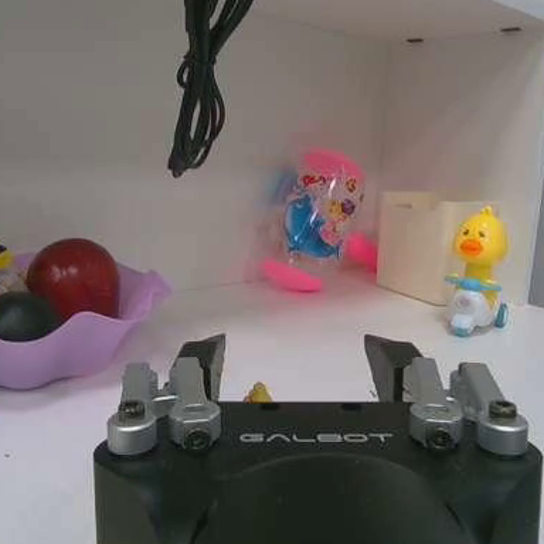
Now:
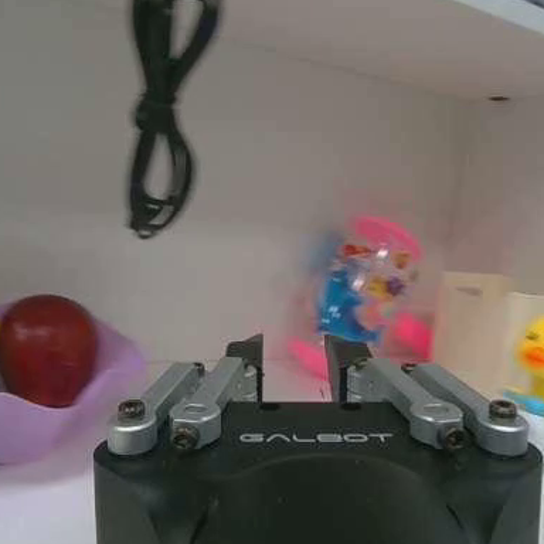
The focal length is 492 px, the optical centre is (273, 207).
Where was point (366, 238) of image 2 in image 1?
[319, 168]
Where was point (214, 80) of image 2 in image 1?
[182, 36]
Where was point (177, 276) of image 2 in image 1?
[166, 217]
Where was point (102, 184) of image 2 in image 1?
[94, 139]
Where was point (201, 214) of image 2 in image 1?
hidden
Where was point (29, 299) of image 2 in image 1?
[56, 244]
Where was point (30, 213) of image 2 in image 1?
[33, 170]
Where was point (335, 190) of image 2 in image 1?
[290, 130]
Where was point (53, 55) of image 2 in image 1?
[37, 20]
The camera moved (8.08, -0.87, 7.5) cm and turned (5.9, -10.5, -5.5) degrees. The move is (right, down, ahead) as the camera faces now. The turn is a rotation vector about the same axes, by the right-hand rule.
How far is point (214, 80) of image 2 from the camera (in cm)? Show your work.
In image 1: (182, 36)
Lens distortion: small
Corrected for the turn = (182, 36) rotated by (-5.9, 10.5, 5.5) degrees = (288, 90)
Parallax in x = 288 − 214 = 74 px
Pixels from centre = 288 − 273 = 15 px
Depth = (focal length × move right − pixels from centre × move ahead) / parallax = (492 × 8.08 − 15 × 7.5) / 74 = (3975.36 − 112.5) / 74 = 3862.86 / 74 = 52.2 cm
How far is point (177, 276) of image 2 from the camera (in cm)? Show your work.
In image 1: (166, 217)
Lens distortion: small
Corrected for the turn = (166, 217) rotated by (-5.9, 10.5, 5.5) degrees = (254, 261)
Parallax in x = 254 − 177 = 77 px
Pixels from centre = 254 − 273 = -19 px
Depth = (focal length × move right − pixels from centre × move ahead) / parallax = (492 × 8.08 − (-19) × 7.5) / 77 = (3975.36 − (-142.5)) / 77 = 4117.86 / 77 = 53.5 cm
